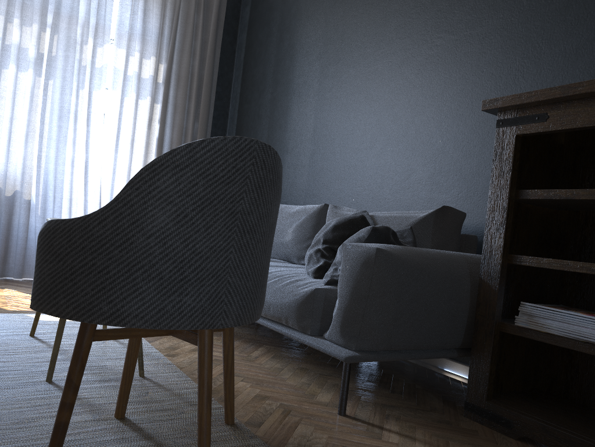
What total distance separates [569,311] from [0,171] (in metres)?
3.95

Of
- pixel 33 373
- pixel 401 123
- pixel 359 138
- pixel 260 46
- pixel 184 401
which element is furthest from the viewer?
pixel 260 46

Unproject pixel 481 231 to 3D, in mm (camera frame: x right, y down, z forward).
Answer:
(866, -2, 2426)

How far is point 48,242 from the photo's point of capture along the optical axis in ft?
3.86

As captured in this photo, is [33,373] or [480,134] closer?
[33,373]

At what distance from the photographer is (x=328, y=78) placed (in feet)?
12.0

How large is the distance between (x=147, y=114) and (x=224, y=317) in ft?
12.0

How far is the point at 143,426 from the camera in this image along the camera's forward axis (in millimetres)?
1474

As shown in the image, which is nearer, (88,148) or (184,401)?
(184,401)

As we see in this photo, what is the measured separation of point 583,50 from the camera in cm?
209

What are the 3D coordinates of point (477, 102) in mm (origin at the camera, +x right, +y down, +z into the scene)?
(879, -633, 2519)

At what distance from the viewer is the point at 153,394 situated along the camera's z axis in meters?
1.75

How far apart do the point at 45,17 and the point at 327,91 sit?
2.30 m

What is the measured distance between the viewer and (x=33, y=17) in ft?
13.1

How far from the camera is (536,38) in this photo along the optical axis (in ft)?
7.47

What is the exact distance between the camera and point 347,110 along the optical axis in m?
3.43

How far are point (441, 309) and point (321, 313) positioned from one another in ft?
1.44

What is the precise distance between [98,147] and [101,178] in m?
0.26

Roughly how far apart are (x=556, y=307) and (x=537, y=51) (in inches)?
45.8

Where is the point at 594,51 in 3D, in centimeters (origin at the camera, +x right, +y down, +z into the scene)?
(118, -72, 205)

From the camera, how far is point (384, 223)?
2.46 m

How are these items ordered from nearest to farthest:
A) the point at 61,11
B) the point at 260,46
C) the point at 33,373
the point at 33,373, the point at 61,11, the point at 260,46

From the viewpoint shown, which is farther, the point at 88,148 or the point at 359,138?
the point at 88,148
